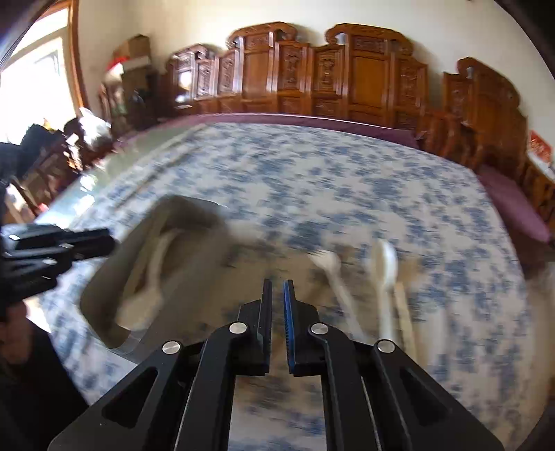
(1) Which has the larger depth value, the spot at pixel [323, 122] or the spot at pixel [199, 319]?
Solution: the spot at pixel [323, 122]
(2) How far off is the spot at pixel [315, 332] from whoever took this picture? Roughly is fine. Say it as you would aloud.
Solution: three inches
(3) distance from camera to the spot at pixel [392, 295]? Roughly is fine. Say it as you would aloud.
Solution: eight inches
